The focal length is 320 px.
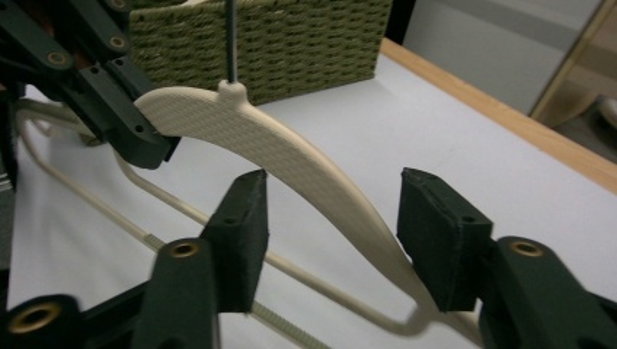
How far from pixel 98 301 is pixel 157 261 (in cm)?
19.5

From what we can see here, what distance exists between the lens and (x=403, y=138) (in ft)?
1.175

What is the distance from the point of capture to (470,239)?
0.072m

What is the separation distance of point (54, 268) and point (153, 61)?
19.5 centimetres

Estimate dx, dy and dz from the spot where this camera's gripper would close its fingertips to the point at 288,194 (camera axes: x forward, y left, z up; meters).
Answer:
(0.177, 0.026, -0.012)

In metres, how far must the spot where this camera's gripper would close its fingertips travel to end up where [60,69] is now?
0.113

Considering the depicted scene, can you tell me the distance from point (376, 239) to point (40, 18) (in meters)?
0.175

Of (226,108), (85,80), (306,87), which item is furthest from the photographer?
(306,87)

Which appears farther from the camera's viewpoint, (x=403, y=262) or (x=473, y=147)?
(x=473, y=147)

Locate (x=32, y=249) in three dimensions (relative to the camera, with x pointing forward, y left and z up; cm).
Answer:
(23.4, 20.5, -5.6)

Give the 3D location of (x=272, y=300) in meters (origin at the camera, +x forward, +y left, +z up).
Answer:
(0.217, 0.024, -0.087)

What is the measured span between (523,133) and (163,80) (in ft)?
1.460

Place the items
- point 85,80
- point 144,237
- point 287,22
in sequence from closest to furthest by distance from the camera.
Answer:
1. point 85,80
2. point 144,237
3. point 287,22

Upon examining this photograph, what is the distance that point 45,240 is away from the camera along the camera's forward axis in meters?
0.240

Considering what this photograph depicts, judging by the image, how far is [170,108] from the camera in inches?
3.70

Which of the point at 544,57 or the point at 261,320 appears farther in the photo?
the point at 544,57

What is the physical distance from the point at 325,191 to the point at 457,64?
160.0 cm

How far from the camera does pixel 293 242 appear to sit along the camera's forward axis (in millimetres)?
252

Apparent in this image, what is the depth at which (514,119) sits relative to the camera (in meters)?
0.440

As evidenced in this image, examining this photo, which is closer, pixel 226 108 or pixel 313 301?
pixel 226 108

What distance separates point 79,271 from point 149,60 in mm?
194

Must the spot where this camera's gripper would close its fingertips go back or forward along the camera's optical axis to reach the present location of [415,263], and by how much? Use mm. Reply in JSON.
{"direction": "back", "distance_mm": 18}

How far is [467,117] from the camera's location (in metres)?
0.398

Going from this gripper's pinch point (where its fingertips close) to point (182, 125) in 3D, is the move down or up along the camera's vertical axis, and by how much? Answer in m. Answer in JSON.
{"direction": "up", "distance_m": 0.021}

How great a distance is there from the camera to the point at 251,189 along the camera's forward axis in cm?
8.8

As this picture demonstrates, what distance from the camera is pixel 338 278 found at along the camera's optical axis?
230mm

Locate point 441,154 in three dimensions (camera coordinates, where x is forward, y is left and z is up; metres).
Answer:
(0.342, -0.145, 0.021)
